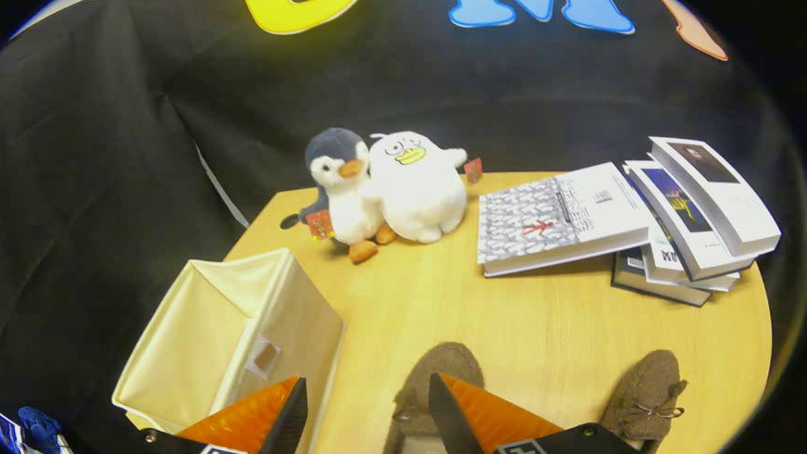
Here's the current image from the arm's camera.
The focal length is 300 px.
Ignore everything else; how wide is the white plush duck at (418, 188)?
=> ~15.9 centimetres.
Is it the plush penguin at (344, 193) or the round light-wood table at (506, 321) that's farther from the camera?
=> The plush penguin.
Quick one: depth of the white plush duck at (418, 188)?
=> ~43.0 centimetres.
